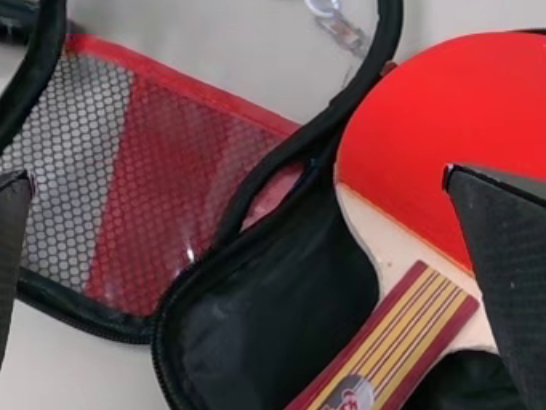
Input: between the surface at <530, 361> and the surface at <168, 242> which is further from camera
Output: surface at <168, 242>
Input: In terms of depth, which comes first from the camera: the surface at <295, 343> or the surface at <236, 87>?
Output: surface at <295, 343>
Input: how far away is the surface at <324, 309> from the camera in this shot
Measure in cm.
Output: 25.8
